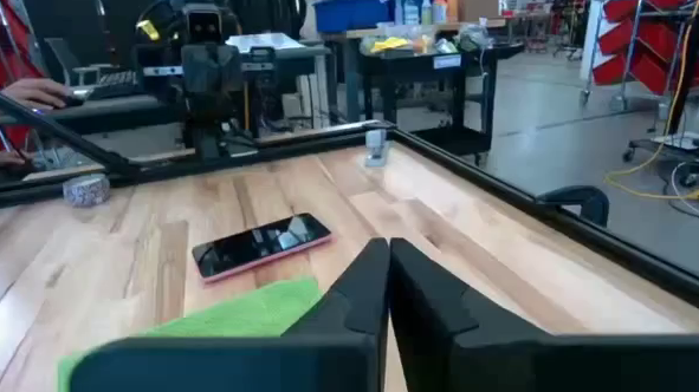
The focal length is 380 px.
Q: Give the depth of point [297, 180] relative to the camera.
A: 65.1 centimeters
Q: Give the depth of point [671, 34] relative to the camera.
A: 375.8 centimeters
Q: Give the depth of point [697, 312] relative to the camera.
A: 31.1 centimeters
Q: Give the depth of point [111, 338] relative to the camera.
A: 33.3 centimeters
Q: Give the depth of point [668, 4] relative to the camera.
A: 373.6 centimeters
Q: Give the depth of point [201, 233] relative to the camera.
A: 49.9 centimeters
Q: What's the depth to point [433, 10]?
A: 295.5 centimeters
